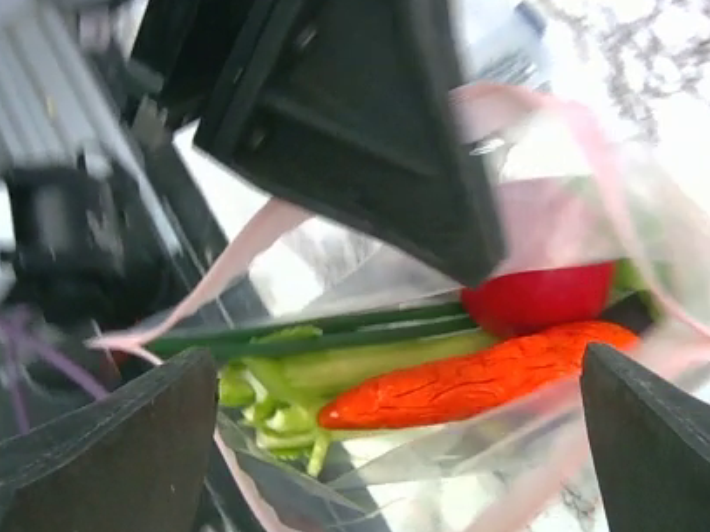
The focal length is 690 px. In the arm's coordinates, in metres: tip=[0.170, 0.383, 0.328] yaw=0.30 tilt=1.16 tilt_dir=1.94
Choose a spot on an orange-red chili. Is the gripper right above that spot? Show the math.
Orange-red chili: pixel (464, 388)
Spot straight below the gripper: (463, 412)
Gap right in the picture ≈ 0.001 m
Gap up in the picture ≈ 0.010 m
Picture right, in the arm's axes = (cos(yaw), sin(yaw)) = (cos(0.30), sin(0.30)) = (0.955, 0.296)
Picture up, in the arm's axes = (-sin(yaw), cos(yaw)) = (-0.296, 0.955)
Move = gap right × picture right + gap up × picture up = 0.001 × (0.955, 0.296) + 0.010 × (-0.296, 0.955) = (-0.002, 0.010) m
Goal = tip + move = (0.170, 0.383) + (-0.002, 0.010) = (0.168, 0.393) m
Distance to move = √((-0.002)² + 0.010²) = 0.010 m
Lined up (within 0.02 m)? 0.010 < 0.02, so yes
